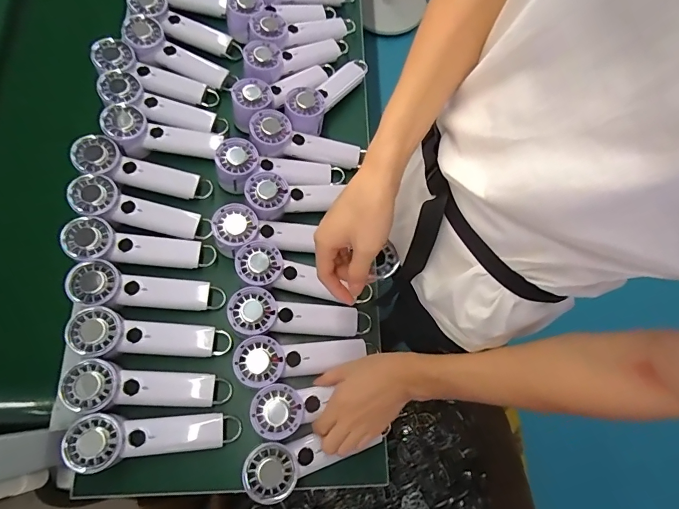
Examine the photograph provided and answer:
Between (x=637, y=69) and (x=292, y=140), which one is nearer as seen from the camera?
(x=637, y=69)

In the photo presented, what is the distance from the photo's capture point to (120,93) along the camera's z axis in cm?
63.5

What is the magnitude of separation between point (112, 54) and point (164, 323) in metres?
0.44

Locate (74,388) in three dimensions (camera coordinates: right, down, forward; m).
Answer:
(-0.316, 0.160, 0.498)

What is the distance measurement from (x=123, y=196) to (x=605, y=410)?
24.99 inches

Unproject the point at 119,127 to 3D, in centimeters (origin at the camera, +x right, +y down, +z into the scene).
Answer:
(-32.1, -18.6, 61.0)

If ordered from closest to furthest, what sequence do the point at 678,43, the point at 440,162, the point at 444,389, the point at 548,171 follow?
the point at 678,43 → the point at 548,171 → the point at 440,162 → the point at 444,389

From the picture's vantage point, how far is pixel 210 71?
709 mm

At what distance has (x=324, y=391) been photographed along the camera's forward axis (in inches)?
20.87

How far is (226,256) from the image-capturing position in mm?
622

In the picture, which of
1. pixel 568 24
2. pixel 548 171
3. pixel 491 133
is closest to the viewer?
pixel 568 24

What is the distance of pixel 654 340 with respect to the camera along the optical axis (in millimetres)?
344

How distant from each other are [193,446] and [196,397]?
0.06 meters

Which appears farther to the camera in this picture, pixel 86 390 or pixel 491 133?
pixel 86 390

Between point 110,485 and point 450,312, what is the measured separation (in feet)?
1.51

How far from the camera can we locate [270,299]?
558 mm

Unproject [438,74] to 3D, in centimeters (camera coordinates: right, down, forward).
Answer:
(8.7, -15.8, 36.6)

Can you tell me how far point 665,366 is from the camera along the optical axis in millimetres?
328

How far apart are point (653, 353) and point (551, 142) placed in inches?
7.86

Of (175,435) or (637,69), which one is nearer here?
(637,69)

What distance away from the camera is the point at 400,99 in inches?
14.50

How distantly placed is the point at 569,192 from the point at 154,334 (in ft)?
1.66

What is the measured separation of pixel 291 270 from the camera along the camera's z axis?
580 mm
